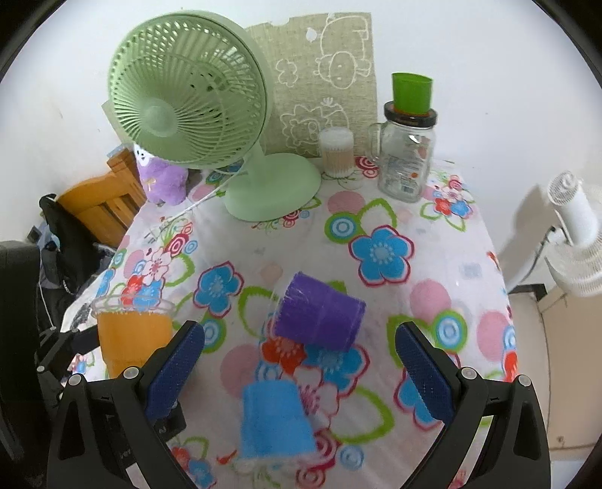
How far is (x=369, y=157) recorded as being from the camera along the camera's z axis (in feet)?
1.325

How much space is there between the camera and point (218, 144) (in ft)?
0.697

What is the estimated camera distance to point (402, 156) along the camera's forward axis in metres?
0.261

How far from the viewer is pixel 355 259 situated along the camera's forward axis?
0.927 ft

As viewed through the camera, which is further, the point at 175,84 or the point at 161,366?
the point at 175,84

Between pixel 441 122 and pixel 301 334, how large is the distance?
1.410 feet

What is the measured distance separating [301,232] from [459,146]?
1.221ft

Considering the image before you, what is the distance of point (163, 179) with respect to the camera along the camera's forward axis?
38.8 cm

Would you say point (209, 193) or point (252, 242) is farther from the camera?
point (209, 193)

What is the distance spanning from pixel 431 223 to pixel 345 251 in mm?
135

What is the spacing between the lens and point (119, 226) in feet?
2.215

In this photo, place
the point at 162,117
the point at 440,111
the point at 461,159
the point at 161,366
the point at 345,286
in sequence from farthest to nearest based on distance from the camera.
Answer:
the point at 461,159 → the point at 440,111 → the point at 345,286 → the point at 162,117 → the point at 161,366

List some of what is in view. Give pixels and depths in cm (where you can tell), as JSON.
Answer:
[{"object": "purple cup", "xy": [320, 312], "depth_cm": 19.3}, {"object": "cotton-swab jar", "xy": [336, 152], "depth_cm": 33.7}, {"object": "green fan", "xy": [211, 124], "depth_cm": 18.7}, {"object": "green cup", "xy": [411, 92], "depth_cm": 19.5}, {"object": "white fan", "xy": [575, 233]}, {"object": "light blue cup", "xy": [276, 421], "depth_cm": 14.6}]

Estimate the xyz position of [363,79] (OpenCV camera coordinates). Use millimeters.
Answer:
(106, -292, 288)

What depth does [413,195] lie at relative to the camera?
0.300 metres

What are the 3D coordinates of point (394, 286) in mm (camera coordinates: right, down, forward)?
(110, 34, 252)

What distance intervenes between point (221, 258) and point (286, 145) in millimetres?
259

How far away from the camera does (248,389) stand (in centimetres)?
17.4
